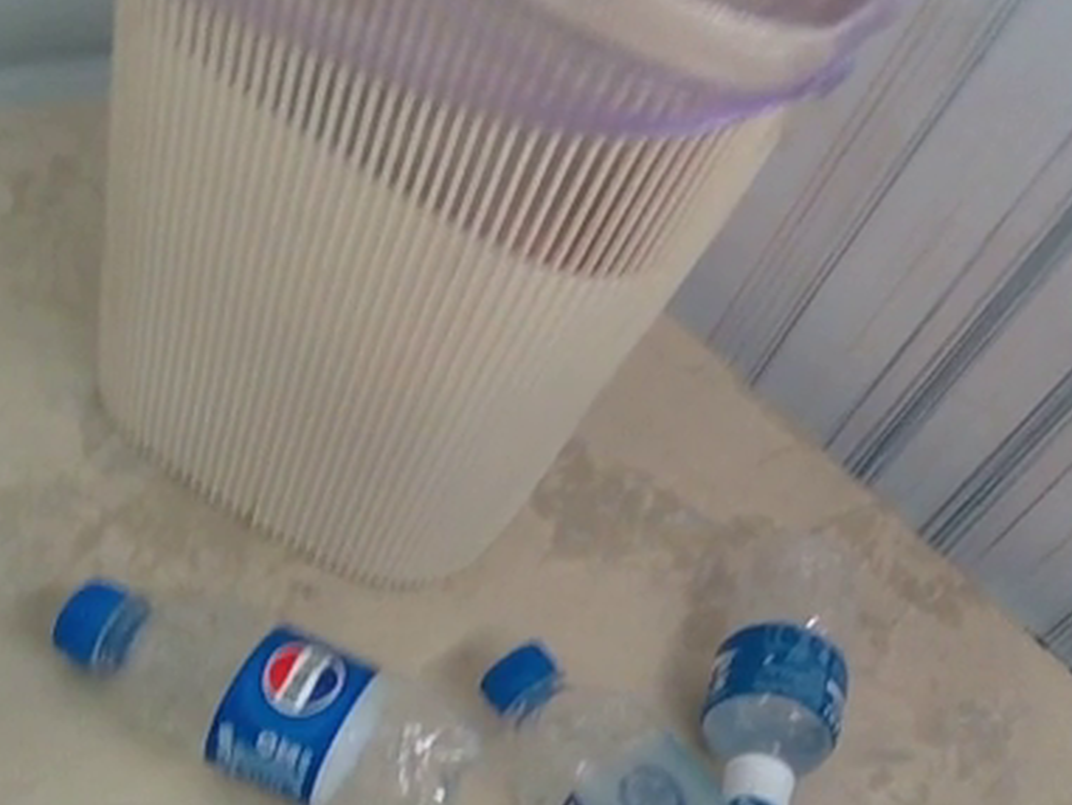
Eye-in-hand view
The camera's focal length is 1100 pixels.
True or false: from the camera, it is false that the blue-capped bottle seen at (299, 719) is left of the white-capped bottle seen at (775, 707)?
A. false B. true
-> A
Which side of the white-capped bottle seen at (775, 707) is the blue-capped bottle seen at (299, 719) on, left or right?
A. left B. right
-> A
